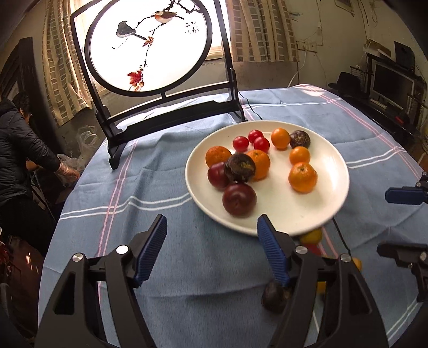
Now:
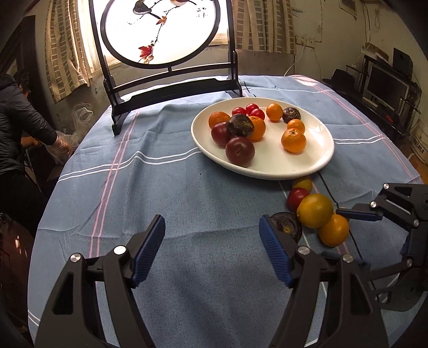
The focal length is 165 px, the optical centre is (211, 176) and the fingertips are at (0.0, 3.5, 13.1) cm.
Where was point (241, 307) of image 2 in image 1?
out of view
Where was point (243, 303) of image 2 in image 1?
out of view
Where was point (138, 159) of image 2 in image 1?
[132, 206]
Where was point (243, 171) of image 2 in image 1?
[242, 230]
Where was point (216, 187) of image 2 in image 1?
[212, 243]
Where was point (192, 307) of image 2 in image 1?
out of view
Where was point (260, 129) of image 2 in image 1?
[264, 166]
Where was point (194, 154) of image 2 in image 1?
[191, 199]
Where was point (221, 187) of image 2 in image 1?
[218, 242]
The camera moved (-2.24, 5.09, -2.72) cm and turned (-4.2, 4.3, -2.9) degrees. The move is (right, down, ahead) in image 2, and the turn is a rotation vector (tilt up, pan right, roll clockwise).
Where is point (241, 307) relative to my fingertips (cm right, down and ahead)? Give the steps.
In image 1: out of view, so can't triangulate
Depth by eye ≈ 11.7 cm
Right of the camera ≈ 2.8 cm
Down from the camera ≈ 12.4 cm
Offset = (right, down, depth) − fingertips = (2.8, 12.4, 11.7) − (0.0, 3.5, 13.1) = (2.8, 8.9, -1.4) cm
Is that point where the fingertips would close? no
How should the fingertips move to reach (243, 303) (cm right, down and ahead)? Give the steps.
In image 1: out of view, so can't triangulate
Depth by eye ≈ 12.0 cm
Right of the camera ≈ 3.0 cm
Down from the camera ≈ 12.2 cm
Offset = (right, down, depth) − fingertips = (3.0, 12.2, 12.0) − (0.0, 3.5, 13.1) = (3.0, 8.7, -1.1) cm
Is that point where the fingertips would close? no
